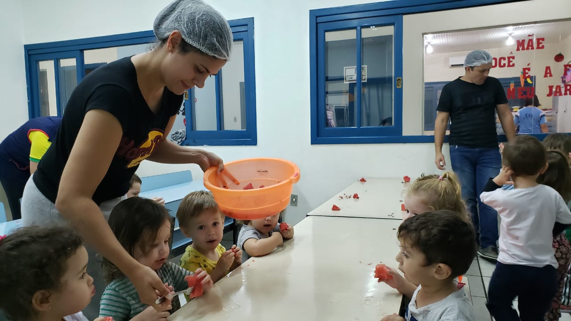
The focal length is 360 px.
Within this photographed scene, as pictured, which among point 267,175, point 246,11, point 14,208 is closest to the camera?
point 267,175

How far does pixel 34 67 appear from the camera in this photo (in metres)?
4.46

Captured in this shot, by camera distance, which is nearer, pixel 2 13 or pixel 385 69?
pixel 385 69

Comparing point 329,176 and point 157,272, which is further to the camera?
point 329,176

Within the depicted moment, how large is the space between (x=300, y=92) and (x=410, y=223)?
9.17 ft

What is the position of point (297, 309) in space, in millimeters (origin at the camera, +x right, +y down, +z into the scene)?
(33, 416, 998)

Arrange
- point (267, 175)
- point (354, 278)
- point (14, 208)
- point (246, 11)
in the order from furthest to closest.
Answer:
point (246, 11) > point (14, 208) > point (267, 175) > point (354, 278)

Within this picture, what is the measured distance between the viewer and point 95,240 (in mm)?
832

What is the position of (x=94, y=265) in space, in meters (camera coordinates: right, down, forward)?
(-0.66, 0.37, 1.24)

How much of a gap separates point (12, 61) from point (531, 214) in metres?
5.41

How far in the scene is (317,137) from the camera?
368 cm

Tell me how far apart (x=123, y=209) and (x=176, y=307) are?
46cm

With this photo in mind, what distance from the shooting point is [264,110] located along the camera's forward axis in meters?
3.80

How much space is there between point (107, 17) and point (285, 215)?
10.1 feet

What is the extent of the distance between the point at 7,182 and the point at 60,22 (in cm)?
237

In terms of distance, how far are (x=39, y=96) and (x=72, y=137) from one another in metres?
4.32

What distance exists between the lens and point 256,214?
1.26 m

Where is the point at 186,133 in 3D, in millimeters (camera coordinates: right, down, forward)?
(-1133, -309, 4086)

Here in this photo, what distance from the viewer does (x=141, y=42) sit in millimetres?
4090

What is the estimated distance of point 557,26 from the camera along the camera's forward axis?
310 cm

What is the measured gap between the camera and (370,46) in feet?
11.6

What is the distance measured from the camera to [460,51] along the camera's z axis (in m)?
3.65

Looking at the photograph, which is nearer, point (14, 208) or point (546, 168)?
point (546, 168)
